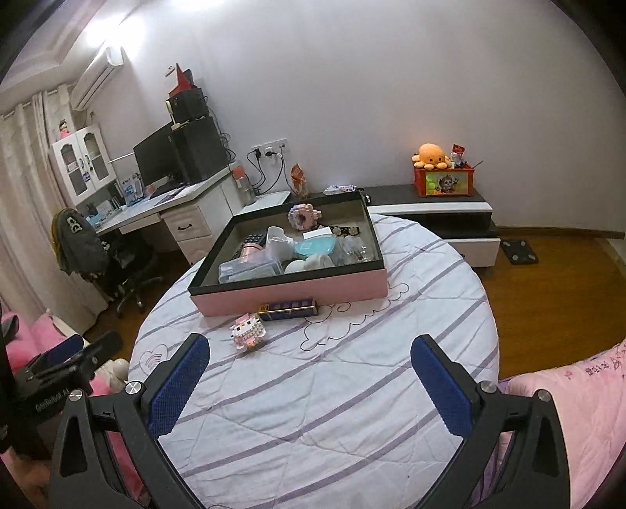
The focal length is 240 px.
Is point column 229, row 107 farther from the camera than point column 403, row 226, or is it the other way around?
point column 229, row 107
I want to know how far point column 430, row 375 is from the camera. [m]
0.08 metres
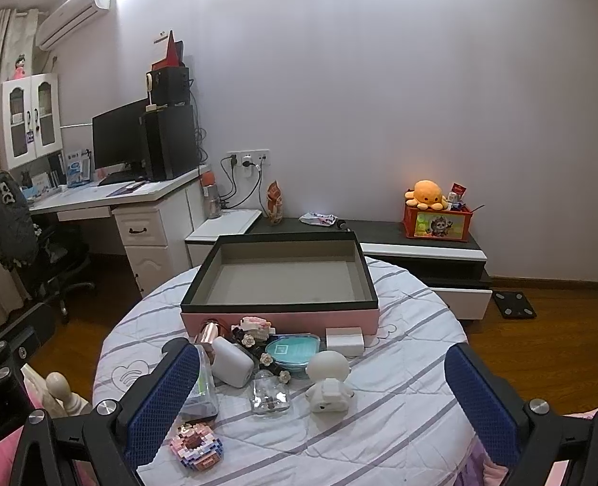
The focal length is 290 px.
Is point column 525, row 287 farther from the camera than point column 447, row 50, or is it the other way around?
point column 525, row 287
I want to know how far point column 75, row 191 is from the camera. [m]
1.58 metres
